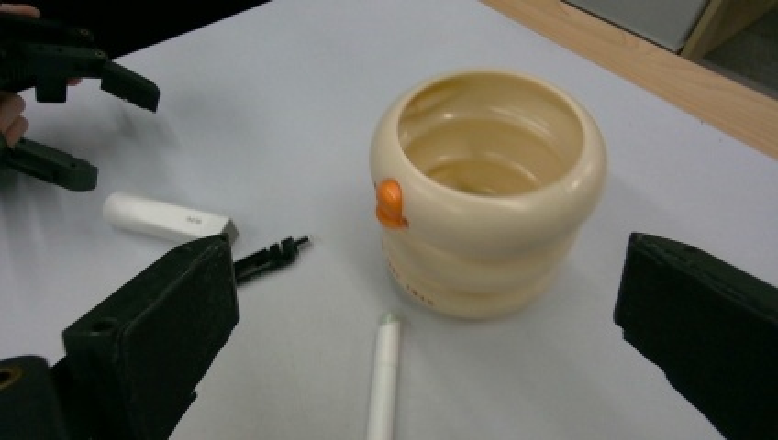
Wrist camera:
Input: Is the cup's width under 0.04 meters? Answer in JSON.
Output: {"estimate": false}
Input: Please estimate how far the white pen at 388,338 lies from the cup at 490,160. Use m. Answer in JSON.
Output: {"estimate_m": 0.114}
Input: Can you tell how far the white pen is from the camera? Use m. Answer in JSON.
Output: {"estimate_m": 0.214}
